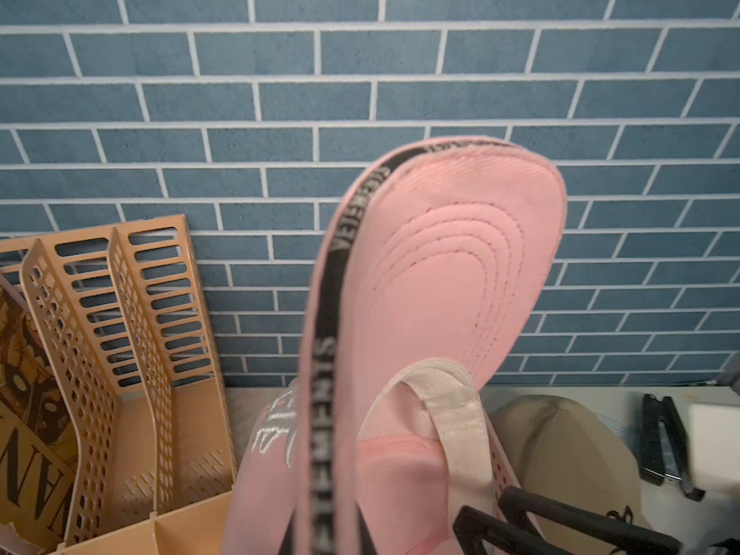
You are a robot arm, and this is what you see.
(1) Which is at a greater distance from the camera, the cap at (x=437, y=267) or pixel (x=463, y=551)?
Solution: pixel (x=463, y=551)
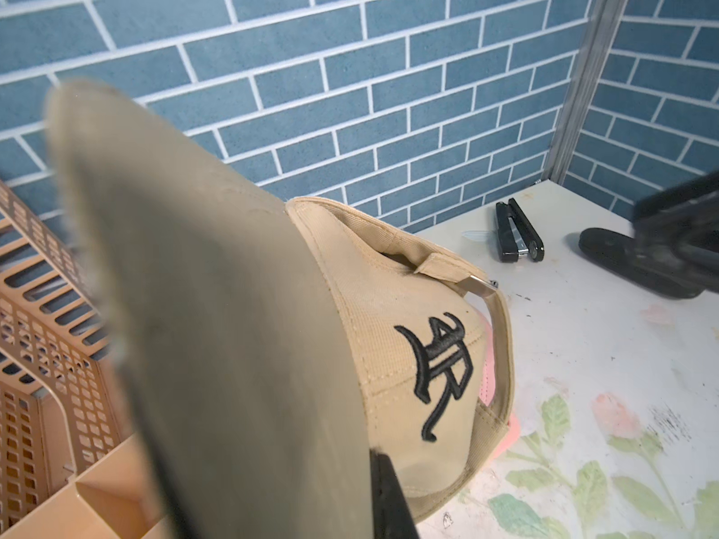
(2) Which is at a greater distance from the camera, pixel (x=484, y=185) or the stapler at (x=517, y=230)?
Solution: pixel (x=484, y=185)
